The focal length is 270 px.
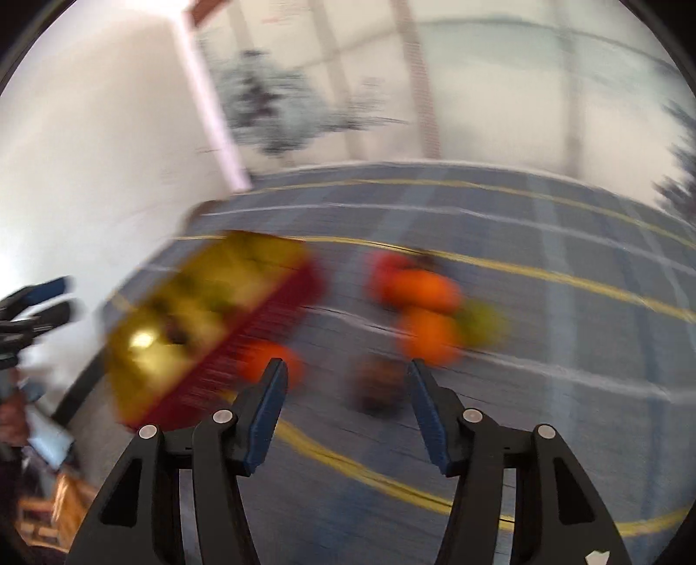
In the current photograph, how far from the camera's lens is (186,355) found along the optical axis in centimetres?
24.9

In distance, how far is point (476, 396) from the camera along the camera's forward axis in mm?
154

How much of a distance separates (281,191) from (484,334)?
0.569 meters

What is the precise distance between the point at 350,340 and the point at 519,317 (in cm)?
14.4

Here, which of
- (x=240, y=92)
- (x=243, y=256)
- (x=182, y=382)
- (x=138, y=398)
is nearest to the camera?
(x=182, y=382)

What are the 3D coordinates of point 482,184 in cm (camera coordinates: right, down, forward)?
(23.4, -19.1, 38.9)

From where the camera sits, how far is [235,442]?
0.063 m

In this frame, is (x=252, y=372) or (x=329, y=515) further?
(x=252, y=372)

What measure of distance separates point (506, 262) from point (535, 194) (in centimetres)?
21.8

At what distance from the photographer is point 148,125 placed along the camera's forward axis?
3.513 feet

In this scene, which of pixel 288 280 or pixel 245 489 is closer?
pixel 245 489

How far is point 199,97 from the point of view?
1264mm

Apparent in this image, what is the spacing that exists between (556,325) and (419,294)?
0.125m

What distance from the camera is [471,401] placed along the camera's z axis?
152 millimetres

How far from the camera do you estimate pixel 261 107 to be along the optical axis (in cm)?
121.4

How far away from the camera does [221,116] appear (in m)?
1.380

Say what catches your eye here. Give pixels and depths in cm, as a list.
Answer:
- tray [278, 296]: 21.9 cm
- orange fruit [255, 359]: 19.1 cm
- dark fruit [376, 384]: 16.2 cm

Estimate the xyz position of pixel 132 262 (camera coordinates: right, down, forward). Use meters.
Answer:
(-1.355, -0.209, 1.288)
